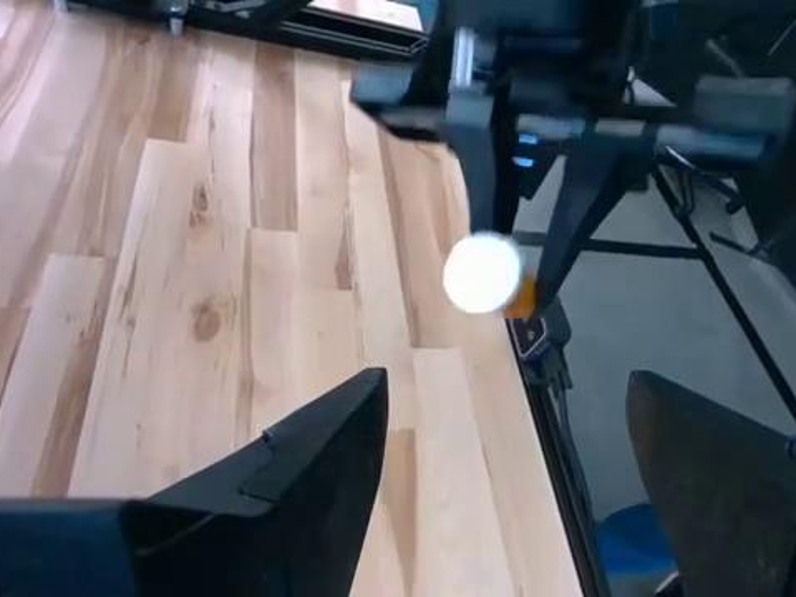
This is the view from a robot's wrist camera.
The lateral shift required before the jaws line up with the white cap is 0.4 cm to the left.
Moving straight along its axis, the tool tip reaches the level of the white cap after 9.4 cm.
